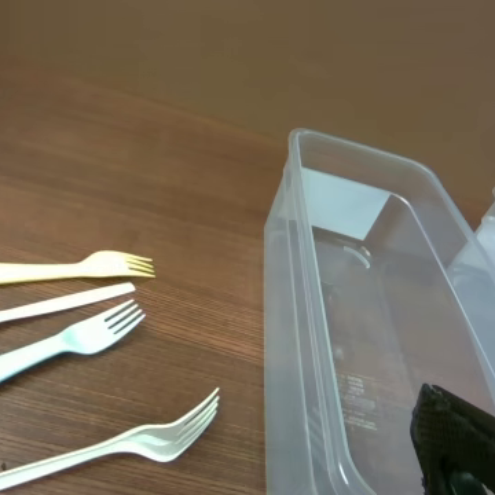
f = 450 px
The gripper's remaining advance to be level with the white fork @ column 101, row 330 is 16.7 centimeters.
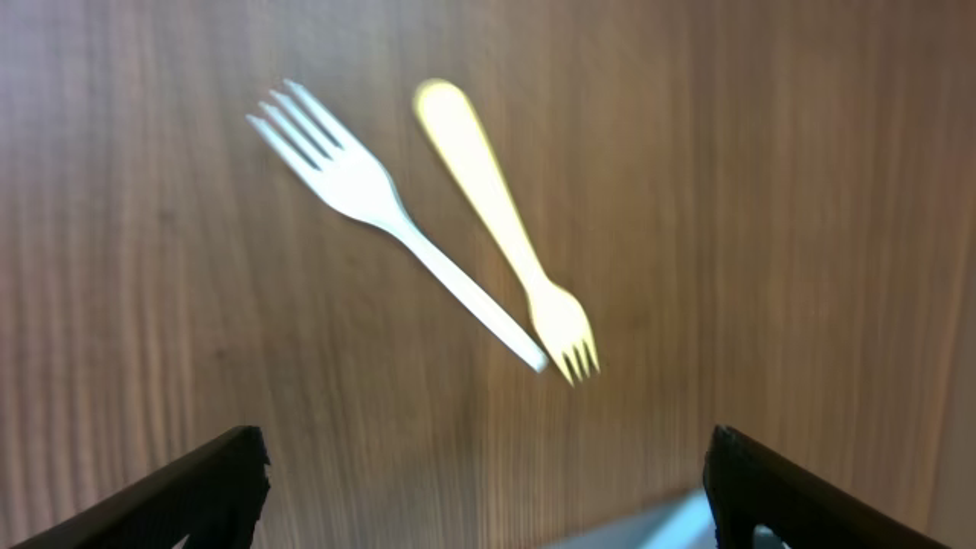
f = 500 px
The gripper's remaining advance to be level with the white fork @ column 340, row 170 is 13.4 centimeters.
